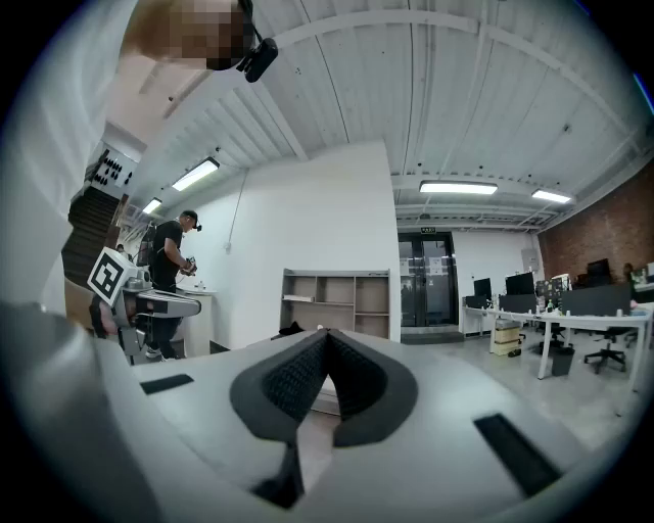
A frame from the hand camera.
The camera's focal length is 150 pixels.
Tell me: the spot at [242, 194] or the spot at [389, 310], which is nearer the camera? Reply in plain English.
That would be the spot at [389, 310].
Tell me: the spot at [273, 172] or the spot at [285, 264], which is nearer the camera? Reply in plain English.
That would be the spot at [285, 264].
Tell me: the spot at [417, 173] or the spot at [358, 229], which is nearer the camera? Reply in plain English.
That would be the spot at [358, 229].
Report the point-to-point distance between the spot at [242, 194] and the spot at [441, 337]. Reply in plain English.
Looks like 4.91 m.
Depth of the spot at [441, 337] from the viewer? Reply in plain English.
Around 2.89 m.
